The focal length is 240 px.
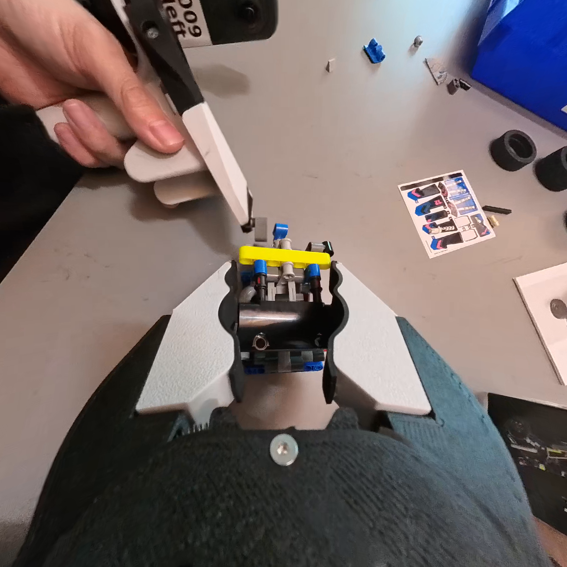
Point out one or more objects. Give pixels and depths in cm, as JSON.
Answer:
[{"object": "big blue box", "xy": [527, 55], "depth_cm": 24.9}, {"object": "grey table", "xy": [306, 128], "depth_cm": 23.4}, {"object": "sticker sheet", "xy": [445, 211], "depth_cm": 23.9}, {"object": "small brick model", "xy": [282, 322], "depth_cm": 12.2}, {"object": "yellow bar", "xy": [283, 255], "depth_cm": 13.7}]

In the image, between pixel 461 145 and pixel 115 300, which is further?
pixel 461 145

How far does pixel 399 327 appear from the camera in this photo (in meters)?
0.085

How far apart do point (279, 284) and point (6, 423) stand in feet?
0.622

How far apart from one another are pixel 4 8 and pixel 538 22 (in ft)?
1.341

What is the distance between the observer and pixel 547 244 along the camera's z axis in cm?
25.3

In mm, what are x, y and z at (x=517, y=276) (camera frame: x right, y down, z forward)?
(234, -7, 238)

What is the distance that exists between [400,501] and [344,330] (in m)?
0.047

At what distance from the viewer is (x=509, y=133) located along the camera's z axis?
25.8cm

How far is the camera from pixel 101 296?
172 millimetres

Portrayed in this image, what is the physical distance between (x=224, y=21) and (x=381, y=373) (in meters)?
0.247

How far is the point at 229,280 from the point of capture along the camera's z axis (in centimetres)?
11.6

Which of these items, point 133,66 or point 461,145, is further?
point 461,145

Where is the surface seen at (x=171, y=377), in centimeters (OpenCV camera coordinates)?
(-3.2, 2.7, 6.8)

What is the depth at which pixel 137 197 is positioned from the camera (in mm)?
191

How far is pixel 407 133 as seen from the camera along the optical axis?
0.254 meters

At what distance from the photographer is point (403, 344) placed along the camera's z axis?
0.079 m

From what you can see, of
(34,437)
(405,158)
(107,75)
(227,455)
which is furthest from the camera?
(405,158)
